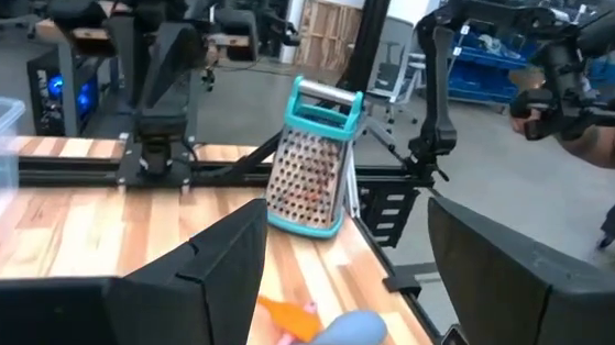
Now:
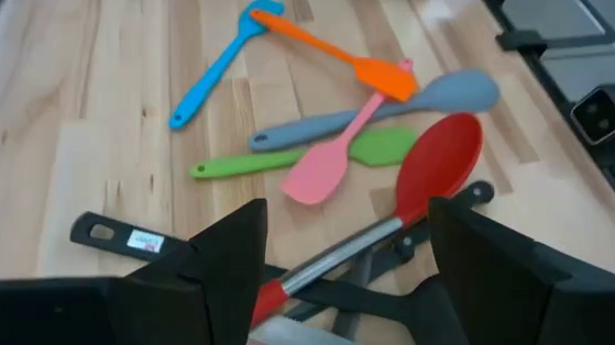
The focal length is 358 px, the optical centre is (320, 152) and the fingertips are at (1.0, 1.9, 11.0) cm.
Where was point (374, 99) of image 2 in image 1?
[285, 338]
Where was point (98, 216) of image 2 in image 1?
out of view
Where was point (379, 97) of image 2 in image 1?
[288, 337]
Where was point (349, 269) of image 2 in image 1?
out of view
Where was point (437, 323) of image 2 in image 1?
out of view
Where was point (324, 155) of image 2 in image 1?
out of view
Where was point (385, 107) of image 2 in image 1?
out of view
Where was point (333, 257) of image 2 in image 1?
out of view
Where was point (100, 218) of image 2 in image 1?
out of view
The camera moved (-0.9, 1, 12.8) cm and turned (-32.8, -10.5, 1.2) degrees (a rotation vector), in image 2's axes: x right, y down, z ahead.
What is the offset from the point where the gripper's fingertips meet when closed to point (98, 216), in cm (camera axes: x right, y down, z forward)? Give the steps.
In image 1: out of view, so can't triangulate
Estimated depth ≈ 27.5 cm
Right of the camera ≈ -17.3 cm
Down from the camera ≈ 5.0 cm
Offset = (right, down, depth) - fingertips = (-17.3, 5.0, 27.5) - (1.0, 1.9, 11.0) = (-18.3, 3.1, 16.5) cm
If I closed now, would that point be between the fingertips? no
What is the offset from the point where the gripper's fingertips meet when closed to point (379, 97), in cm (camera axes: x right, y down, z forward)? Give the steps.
In image 1: (288, 337)
Lens distortion: small
Without the rotation = (288, 337) rotated by (32.8, 10.5, -1.2) degrees = (357, 117)
Parallax in x = 357 - 379 = -22 px
Pixels from centre = 357 - 320 = 37 px
Depth = (focal length × move right - pixels from centre × move ahead) / parallax = (358 × (-0.9) - 37 × 12.8) / (-22) = (-322.2 - 473.6) / (-22) = -795.8 / (-22) = 36.2 cm
Right of the camera = (x - centre x) × depth / focal length = (379 - 320) × 36.2 / 358 = 6.0 cm
Down from the camera = (y - centre y) × depth / focal length = (97 - 152) × 36.2 / 358 = -5.6 cm
Offset = (right, down, depth) - fingertips = (6.0, -5.6, 36.2) - (1.0, 1.9, 11.0) = (5.0, -7.5, 25.2) cm
If I closed now, would that point be between the fingertips? no
